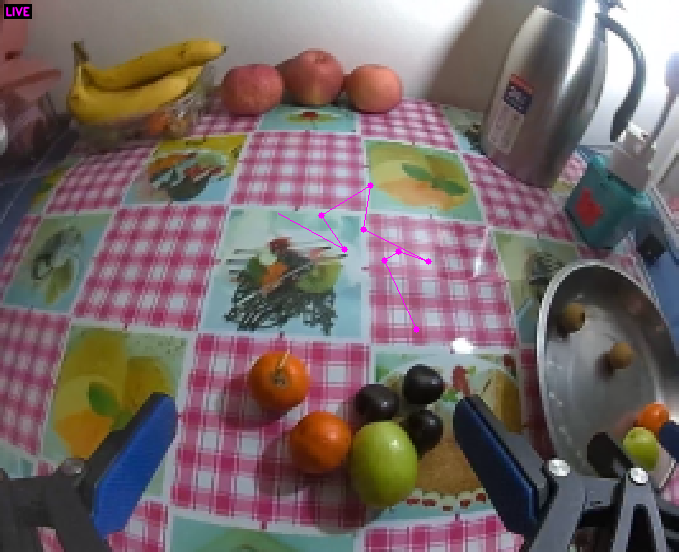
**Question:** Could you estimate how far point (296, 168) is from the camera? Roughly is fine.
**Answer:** 12 inches

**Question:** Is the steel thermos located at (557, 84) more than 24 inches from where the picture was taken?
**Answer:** nope

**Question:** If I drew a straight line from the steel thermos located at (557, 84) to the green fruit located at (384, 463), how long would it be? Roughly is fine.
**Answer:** 15 inches

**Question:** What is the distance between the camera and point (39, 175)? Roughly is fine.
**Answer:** 12 inches

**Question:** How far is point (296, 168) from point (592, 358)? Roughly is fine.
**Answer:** 13 inches

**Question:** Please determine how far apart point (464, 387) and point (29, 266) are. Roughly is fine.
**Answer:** 16 inches

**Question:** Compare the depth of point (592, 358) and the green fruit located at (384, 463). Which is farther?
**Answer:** point (592, 358)

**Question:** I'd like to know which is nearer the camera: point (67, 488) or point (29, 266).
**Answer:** point (67, 488)

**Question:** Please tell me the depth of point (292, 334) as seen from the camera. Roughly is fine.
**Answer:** 9 inches

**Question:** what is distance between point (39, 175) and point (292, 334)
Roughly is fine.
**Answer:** 17 inches

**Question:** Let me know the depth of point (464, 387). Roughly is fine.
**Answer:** 8 inches

